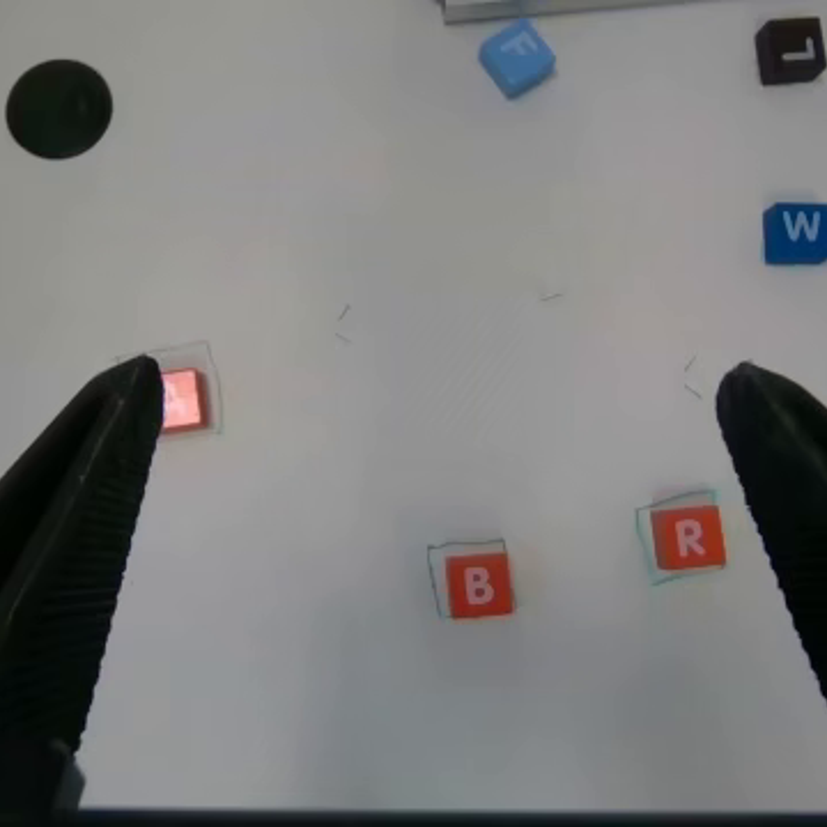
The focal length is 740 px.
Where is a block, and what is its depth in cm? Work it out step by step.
Position in the image: (515, 56)
Opposite edges: (491, 77), (541, 40)
Size in pixels = sqrt((541 - 491)^2 + (77 - 40)^2) = 62 px
Physical size: about 3.2 cm
Distance = focal length * physical size / size in pixels = 740 * 3.2 / 62 = 38.2 cm
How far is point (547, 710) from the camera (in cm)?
36.9
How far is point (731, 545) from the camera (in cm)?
38.1
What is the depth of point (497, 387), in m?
0.390
